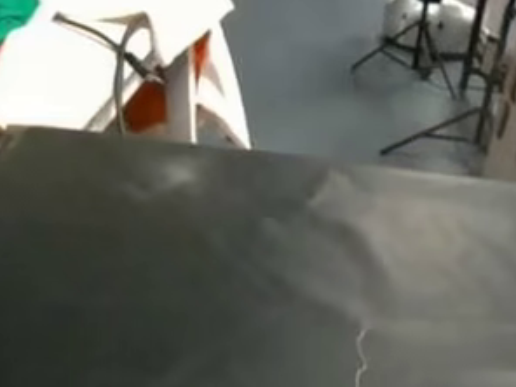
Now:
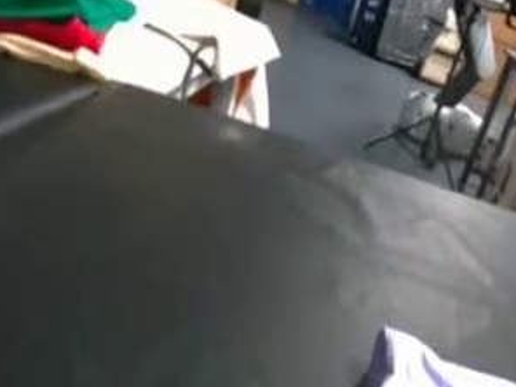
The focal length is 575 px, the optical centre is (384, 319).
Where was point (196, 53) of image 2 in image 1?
[123, 43]
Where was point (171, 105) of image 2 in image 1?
[96, 142]
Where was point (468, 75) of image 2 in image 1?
out of view
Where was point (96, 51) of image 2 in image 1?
out of view
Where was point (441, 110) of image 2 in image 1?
[428, 9]
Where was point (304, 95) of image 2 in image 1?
[276, 22]
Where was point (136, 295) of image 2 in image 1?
out of view
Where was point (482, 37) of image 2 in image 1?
out of view
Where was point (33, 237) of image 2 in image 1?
out of view
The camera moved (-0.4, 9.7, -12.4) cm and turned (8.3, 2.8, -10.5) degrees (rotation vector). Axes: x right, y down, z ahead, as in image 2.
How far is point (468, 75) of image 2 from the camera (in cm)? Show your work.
Match in image 1: out of view, so can't triangulate
Estimated depth ~ 347.2 cm
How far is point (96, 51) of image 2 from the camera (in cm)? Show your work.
Match in image 1: out of view, so can't triangulate
Estimated depth ~ 53.8 cm
